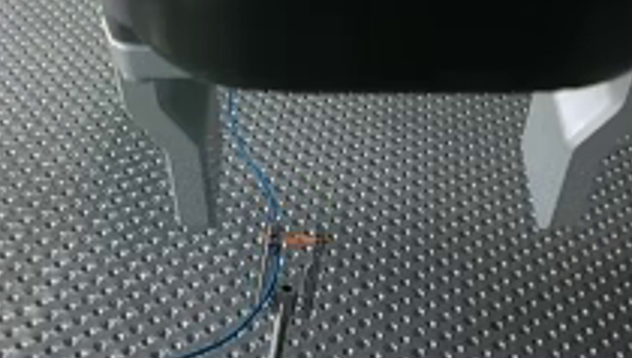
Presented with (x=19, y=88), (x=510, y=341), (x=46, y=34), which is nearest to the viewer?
(x=510, y=341)

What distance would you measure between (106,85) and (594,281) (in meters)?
0.476

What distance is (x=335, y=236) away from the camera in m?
0.745

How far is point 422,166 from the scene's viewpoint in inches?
32.91

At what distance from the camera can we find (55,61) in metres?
0.893

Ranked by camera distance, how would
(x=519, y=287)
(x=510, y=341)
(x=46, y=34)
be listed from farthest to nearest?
(x=46, y=34) → (x=519, y=287) → (x=510, y=341)

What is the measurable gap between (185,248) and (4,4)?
0.416 metres

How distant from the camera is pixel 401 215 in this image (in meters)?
0.777

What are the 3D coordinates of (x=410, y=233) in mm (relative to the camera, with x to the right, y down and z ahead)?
(79, 45, 760)

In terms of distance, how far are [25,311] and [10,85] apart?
0.288 meters

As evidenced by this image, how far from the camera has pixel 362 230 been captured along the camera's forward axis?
757 millimetres

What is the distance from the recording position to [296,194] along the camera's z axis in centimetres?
78.0

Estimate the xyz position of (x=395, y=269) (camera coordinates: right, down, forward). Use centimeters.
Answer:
(6.3, 7.1, 72.4)

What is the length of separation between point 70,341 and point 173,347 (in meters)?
0.069

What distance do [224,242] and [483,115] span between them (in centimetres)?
32.9

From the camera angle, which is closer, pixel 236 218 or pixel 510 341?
pixel 510 341

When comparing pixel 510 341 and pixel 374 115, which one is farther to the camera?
pixel 374 115

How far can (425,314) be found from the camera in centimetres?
68.9

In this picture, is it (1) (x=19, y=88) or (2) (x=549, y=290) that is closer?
(2) (x=549, y=290)

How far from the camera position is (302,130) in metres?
0.857

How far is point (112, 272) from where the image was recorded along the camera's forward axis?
681 millimetres

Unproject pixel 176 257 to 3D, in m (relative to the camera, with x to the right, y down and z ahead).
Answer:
(-0.108, 0.060, 0.702)

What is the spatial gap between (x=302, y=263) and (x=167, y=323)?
116 millimetres
